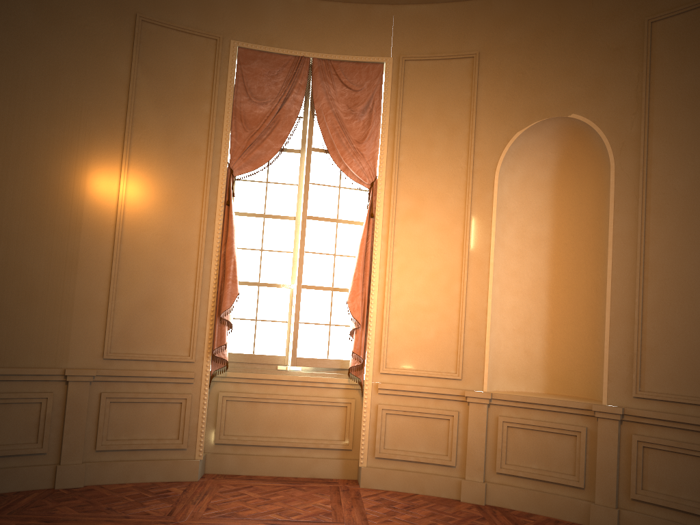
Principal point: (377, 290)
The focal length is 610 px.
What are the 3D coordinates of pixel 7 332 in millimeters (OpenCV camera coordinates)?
(-2676, 304, 4375)

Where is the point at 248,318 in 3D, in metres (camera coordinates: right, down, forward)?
(-1.15, 0.25, 5.40)

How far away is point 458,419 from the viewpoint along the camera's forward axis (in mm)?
5009

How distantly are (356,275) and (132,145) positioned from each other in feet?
6.90

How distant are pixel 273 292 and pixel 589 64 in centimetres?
324

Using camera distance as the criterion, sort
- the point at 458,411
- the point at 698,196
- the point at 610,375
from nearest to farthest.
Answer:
the point at 698,196 < the point at 610,375 < the point at 458,411

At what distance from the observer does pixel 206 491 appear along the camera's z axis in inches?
185

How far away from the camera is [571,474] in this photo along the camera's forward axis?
4571 mm

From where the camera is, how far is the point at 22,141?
14.6ft

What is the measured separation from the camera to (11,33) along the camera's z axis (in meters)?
4.41

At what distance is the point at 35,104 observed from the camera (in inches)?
178

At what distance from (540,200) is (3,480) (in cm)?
472

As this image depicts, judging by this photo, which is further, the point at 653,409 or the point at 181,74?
the point at 181,74

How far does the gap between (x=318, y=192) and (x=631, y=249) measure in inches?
105

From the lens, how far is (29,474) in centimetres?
442

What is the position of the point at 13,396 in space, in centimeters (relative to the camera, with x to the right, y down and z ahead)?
(-263, 77, 437)

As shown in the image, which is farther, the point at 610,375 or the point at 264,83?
the point at 264,83

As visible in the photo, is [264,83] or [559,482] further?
[264,83]

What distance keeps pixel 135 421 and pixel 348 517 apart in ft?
6.28

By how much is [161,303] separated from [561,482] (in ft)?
11.4

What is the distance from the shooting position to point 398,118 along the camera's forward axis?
534 centimetres

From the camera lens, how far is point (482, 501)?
189 inches

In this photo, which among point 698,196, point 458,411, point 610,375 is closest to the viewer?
point 698,196
